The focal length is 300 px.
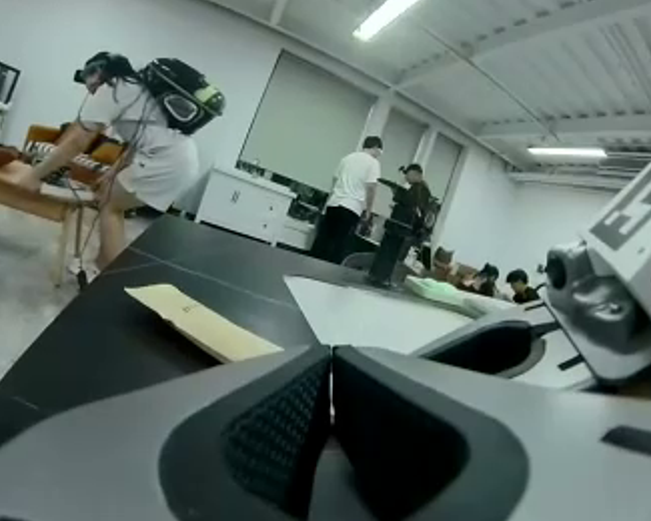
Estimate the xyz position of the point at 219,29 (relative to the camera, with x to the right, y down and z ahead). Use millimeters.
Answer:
(-1331, -2811, 2915)

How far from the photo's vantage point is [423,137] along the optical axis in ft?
13.955

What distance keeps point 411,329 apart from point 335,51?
3992 mm

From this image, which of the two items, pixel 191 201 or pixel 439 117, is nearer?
pixel 191 201

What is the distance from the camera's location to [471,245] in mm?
4672

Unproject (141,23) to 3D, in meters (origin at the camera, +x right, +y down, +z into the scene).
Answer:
(-2.237, -2.742, 2.551)

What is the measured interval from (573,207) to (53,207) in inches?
226.31

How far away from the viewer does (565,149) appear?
318.1cm

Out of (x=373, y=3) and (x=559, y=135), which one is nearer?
(x=373, y=3)

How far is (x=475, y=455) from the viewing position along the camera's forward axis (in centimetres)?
5.3

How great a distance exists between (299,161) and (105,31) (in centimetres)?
299.1

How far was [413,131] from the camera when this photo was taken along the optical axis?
13.756 feet

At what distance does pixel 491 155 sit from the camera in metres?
4.369

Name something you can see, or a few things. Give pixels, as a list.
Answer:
- packet [201, 321]

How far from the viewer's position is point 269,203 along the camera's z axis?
337.7cm

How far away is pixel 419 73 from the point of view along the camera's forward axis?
312.1cm

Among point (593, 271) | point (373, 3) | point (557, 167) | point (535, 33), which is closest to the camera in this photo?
point (593, 271)

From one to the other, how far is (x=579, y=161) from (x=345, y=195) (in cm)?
365.6
